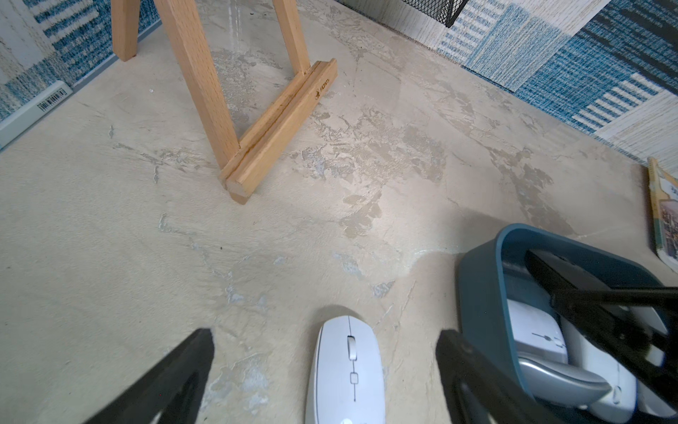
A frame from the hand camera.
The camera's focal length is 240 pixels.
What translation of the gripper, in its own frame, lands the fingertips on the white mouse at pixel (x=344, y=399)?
right 12 millimetres; down 101 millimetres; forward 29 millimetres
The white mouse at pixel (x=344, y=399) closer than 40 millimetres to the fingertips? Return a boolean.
false
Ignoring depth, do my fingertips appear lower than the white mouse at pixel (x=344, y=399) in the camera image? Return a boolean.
false
